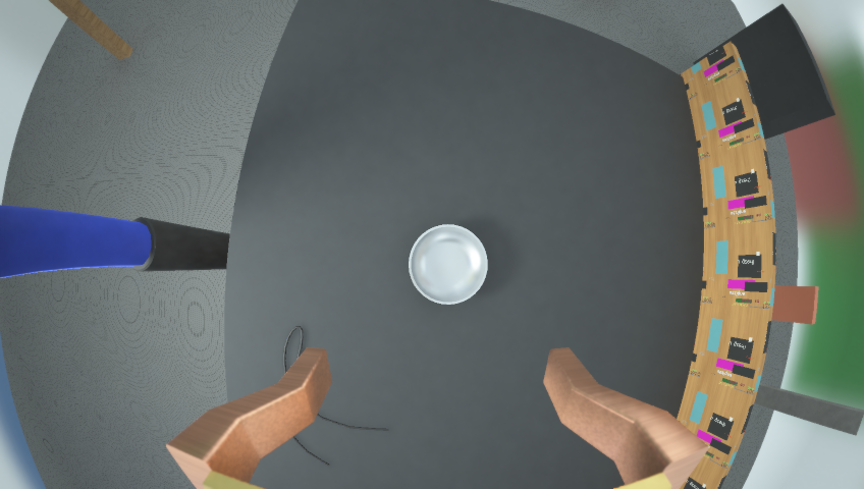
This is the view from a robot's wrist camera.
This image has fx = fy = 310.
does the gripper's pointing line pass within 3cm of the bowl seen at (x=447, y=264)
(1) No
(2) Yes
1
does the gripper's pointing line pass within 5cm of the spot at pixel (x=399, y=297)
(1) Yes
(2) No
2
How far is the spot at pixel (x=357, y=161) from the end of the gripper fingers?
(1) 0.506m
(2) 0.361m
2
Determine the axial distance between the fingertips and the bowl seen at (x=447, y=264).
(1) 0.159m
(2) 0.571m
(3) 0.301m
3
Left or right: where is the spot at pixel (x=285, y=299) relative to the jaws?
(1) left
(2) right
1
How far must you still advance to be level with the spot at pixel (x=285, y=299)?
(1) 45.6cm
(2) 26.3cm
2
